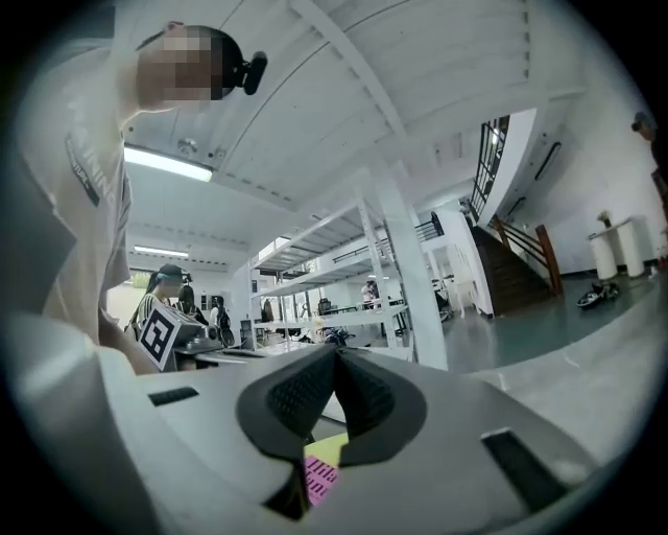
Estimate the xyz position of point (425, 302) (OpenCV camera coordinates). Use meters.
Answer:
(0.761, 0.319, 1.189)

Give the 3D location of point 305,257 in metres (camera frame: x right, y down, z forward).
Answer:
(-0.421, -0.099, 2.231)

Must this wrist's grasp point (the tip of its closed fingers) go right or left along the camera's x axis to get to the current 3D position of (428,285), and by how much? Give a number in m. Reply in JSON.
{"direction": "right", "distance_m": 0.794}

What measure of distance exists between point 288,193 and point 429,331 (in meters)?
2.608

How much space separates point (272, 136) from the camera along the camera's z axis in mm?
1376

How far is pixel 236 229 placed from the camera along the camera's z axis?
2996mm

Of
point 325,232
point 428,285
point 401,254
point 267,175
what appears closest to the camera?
point 428,285

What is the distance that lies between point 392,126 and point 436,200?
6.976 m

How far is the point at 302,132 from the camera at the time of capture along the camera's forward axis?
4.630ft

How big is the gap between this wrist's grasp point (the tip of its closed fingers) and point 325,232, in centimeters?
152.7

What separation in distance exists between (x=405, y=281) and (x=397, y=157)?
145.8cm

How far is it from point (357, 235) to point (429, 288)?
98.6 centimetres

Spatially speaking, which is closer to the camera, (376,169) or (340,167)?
(376,169)

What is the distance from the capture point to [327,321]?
122.4cm

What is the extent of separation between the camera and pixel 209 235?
293.0cm

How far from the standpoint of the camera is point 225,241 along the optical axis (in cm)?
335.5

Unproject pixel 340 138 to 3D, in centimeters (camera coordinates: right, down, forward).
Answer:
(7.4, -149.4, 156.7)

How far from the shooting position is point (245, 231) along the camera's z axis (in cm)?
315.1

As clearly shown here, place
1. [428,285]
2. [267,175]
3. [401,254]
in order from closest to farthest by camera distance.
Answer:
1. [428,285]
2. [401,254]
3. [267,175]

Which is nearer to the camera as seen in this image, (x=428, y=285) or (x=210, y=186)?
(x=428, y=285)

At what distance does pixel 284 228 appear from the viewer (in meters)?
2.826

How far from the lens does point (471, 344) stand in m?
1.540

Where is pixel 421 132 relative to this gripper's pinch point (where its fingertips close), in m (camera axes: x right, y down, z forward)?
(0.998, -1.566, 1.233)

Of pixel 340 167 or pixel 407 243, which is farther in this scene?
pixel 340 167

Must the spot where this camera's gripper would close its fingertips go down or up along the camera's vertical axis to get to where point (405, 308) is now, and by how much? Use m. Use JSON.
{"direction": "down", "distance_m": 0.331}

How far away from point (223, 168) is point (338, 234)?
171.6 cm

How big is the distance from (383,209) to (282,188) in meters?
1.610
